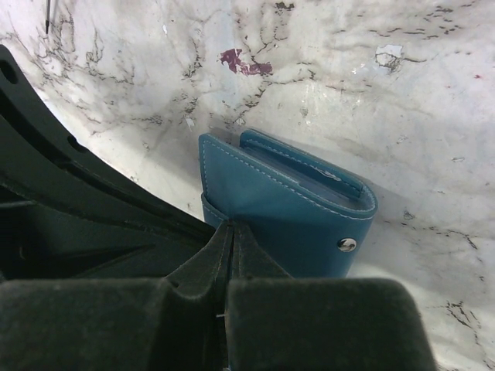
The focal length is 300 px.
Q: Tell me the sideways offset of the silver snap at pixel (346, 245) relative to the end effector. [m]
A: 0.041 metres to the right
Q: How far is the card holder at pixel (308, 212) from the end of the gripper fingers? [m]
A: 0.047 metres
